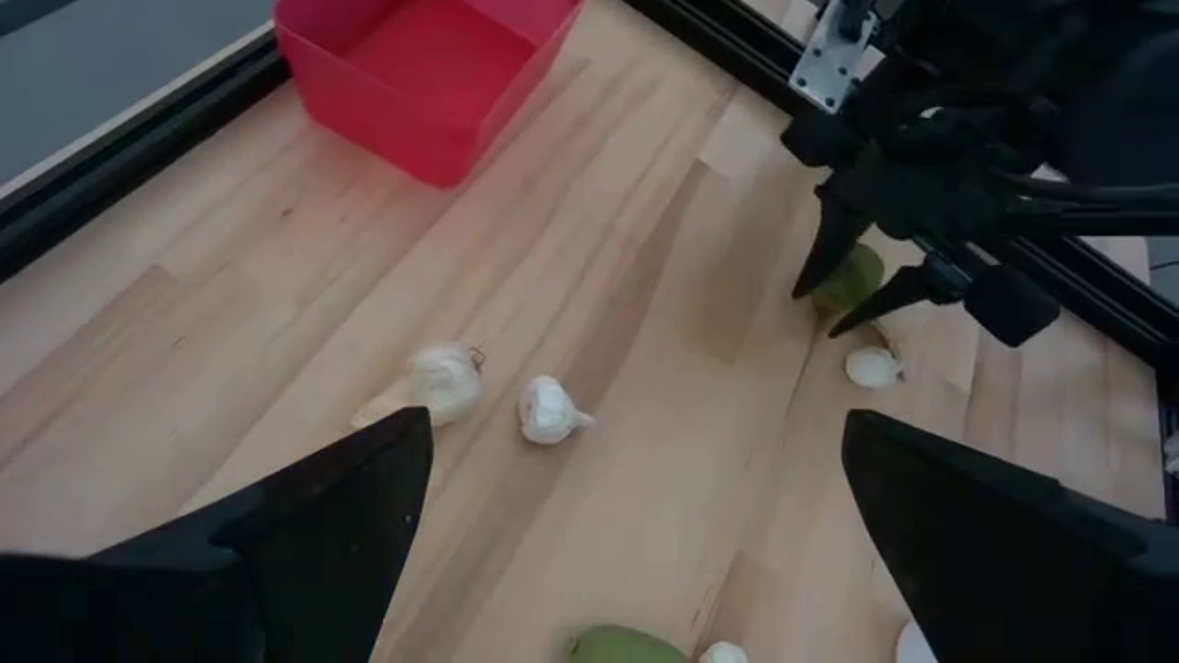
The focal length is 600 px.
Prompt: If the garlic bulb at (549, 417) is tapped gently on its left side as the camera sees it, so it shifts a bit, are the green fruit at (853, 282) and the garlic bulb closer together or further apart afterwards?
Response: closer together

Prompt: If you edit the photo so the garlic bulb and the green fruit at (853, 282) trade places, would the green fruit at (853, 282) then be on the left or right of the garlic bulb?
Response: left

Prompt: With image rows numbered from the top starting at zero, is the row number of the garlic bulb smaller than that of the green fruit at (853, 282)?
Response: no

